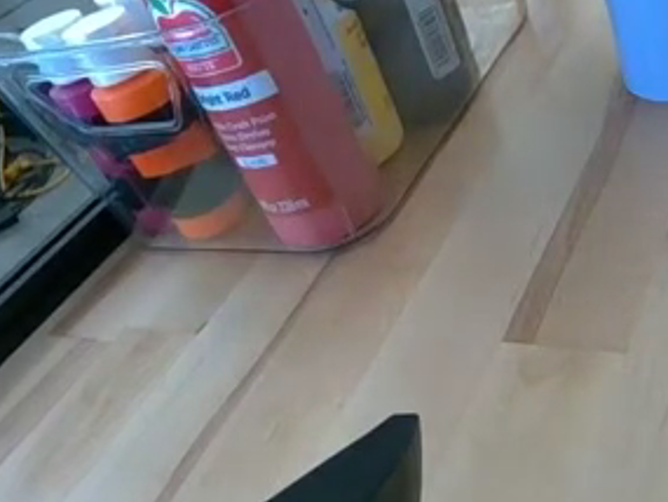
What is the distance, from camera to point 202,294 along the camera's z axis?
347 millimetres

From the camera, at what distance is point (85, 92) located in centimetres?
32.7

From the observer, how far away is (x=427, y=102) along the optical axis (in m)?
0.370

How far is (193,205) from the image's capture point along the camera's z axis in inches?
13.64

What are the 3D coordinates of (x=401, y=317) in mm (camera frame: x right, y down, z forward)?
(25, 25, 279)

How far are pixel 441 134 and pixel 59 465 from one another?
8.52 inches

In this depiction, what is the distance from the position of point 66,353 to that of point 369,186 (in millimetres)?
149

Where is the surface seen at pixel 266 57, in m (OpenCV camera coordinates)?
(-0.022, -0.066, 0.279)

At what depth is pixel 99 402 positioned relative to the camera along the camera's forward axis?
31.6 centimetres

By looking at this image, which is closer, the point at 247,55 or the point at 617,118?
the point at 247,55

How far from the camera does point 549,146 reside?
1.078 ft

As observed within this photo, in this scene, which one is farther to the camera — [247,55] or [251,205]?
[251,205]

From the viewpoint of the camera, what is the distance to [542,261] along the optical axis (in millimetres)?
271

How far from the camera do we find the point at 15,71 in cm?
33.3

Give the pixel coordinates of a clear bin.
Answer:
(441,29)

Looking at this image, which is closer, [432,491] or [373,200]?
[432,491]

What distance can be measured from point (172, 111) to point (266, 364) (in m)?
0.104

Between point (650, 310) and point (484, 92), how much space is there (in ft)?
0.628
